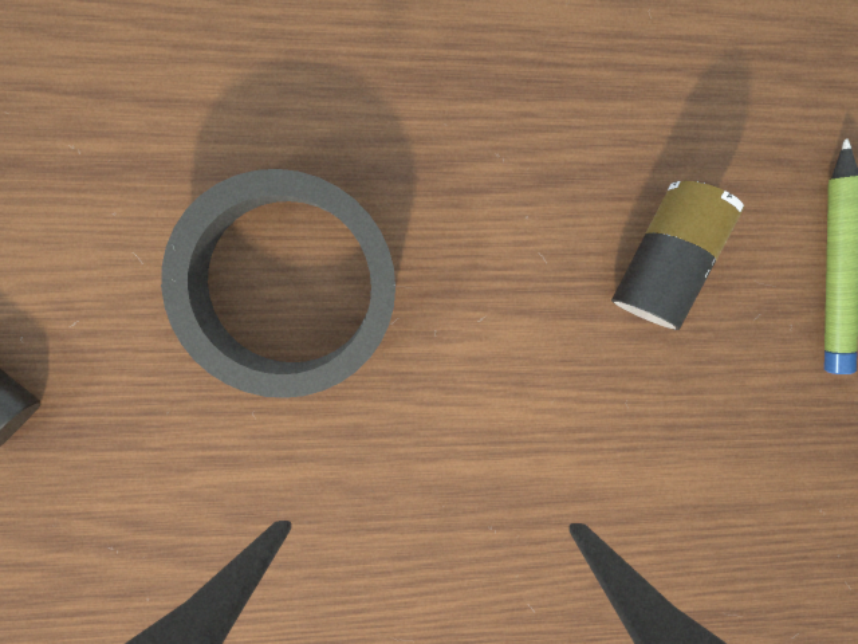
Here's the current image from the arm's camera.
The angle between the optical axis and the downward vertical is 10°.
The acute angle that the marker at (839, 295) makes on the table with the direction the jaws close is 84°.
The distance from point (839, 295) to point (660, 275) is 110 millimeters.
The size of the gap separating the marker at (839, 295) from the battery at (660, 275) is 61 millimeters.
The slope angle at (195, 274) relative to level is 90°.
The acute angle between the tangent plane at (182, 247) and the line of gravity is 90°.
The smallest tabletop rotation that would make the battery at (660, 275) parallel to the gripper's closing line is 65°.
